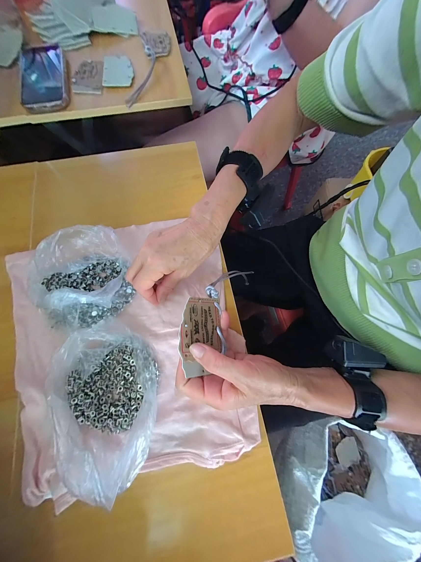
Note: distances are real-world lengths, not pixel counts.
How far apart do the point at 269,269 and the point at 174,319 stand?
0.774ft

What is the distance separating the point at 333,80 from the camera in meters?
0.199

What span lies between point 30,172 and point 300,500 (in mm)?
789

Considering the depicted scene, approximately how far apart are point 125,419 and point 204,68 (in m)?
0.808

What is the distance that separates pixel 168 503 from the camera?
21.1 cm

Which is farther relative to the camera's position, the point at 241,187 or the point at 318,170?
the point at 318,170

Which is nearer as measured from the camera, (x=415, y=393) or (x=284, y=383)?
(x=284, y=383)

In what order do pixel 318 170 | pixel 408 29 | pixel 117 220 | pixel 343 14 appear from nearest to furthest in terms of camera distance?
pixel 408 29 < pixel 117 220 < pixel 343 14 < pixel 318 170

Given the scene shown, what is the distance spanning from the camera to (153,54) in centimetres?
37.2

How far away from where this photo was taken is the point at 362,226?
258mm

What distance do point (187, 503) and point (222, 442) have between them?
74mm

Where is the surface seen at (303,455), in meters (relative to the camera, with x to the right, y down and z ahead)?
(0.197, 0.367, 0.399)

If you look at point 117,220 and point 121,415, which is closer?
point 121,415

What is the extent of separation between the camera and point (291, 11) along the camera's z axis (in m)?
0.323

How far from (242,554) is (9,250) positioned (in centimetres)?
48.9

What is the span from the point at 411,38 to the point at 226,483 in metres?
0.458

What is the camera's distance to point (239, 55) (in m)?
0.468

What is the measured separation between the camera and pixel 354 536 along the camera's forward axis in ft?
1.237

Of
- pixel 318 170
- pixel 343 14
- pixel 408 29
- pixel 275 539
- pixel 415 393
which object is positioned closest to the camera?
pixel 408 29

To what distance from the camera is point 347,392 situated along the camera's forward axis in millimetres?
213

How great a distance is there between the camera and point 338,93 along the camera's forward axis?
20.2 centimetres

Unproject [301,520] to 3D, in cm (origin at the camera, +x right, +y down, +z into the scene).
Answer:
(16.5, 43.3, 34.3)

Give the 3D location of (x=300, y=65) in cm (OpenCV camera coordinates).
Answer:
(19.5, -46.7, 41.1)
